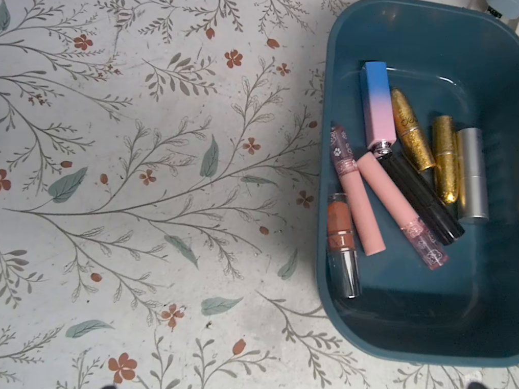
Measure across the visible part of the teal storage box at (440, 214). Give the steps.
Actual size ~ 24.5 cm
Opposite edges: (435, 363), (449, 6)
Size in the image = sqrt((449 - 435)**2 + (363 - 6)**2) = 357 px
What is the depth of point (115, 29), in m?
0.301
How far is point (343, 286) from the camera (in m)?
0.254
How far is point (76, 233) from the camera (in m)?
0.261
